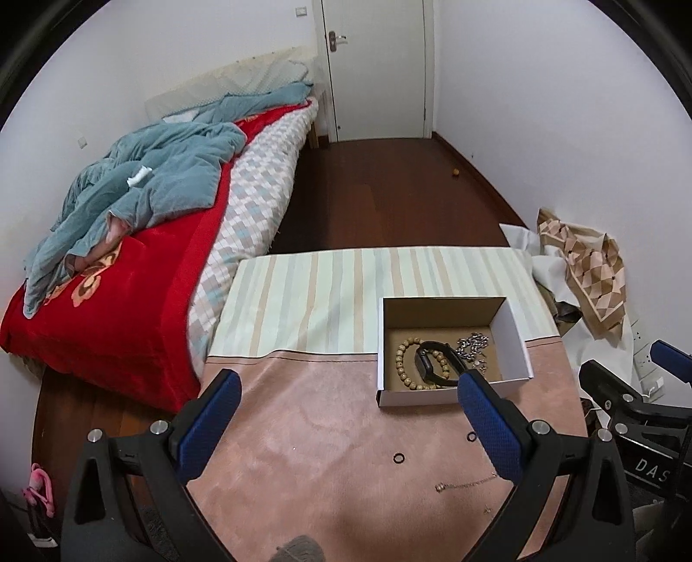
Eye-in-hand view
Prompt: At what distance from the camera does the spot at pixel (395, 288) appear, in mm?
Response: Around 429 millimetres.

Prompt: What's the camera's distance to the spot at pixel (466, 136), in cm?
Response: Around 149.8 centimetres.

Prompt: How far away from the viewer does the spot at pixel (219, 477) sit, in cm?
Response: Around 25.2 centimetres.

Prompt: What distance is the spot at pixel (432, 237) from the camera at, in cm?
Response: Around 118.7 centimetres.

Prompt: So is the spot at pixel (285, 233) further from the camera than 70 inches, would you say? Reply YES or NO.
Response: NO.

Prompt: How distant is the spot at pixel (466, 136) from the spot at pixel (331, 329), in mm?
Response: Around 1822 millimetres.

